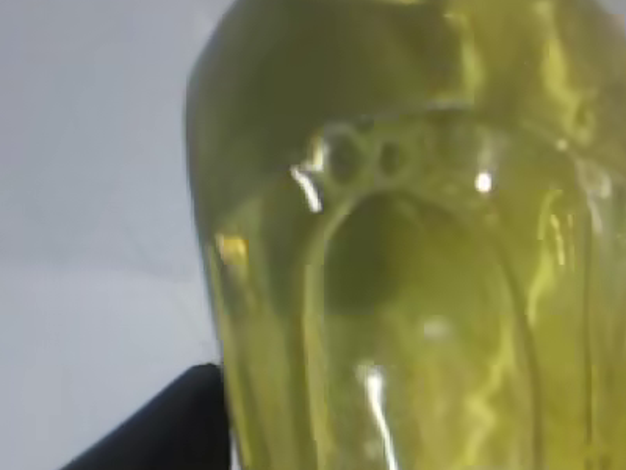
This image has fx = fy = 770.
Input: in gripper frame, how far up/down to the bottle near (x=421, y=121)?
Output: up 1.6 inches
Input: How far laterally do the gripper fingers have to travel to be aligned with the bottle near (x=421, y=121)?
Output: left 0.1 inches
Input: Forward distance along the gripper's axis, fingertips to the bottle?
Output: about 1.0 inches
